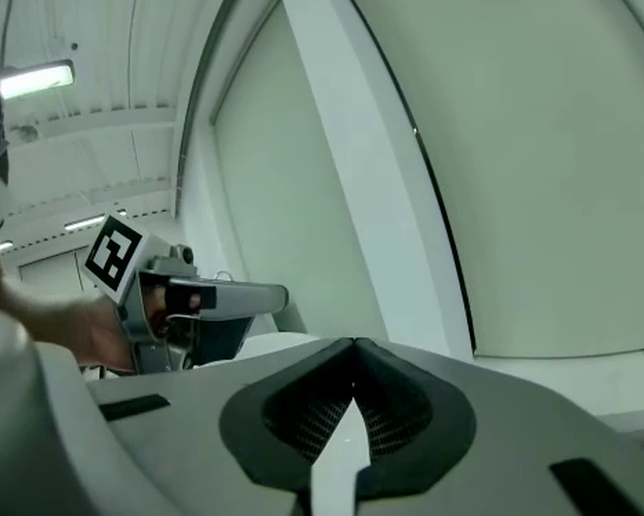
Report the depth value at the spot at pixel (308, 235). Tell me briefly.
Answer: Measured from the camera, the spot at pixel (308, 235) is 1.081 m away.
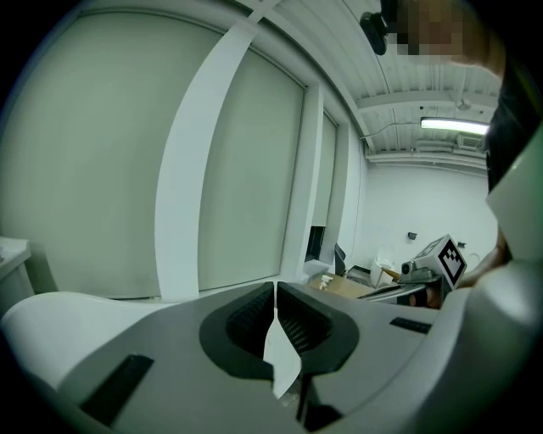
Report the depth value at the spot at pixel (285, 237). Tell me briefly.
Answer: Measured from the camera, the spot at pixel (285, 237) is 1.226 m away.
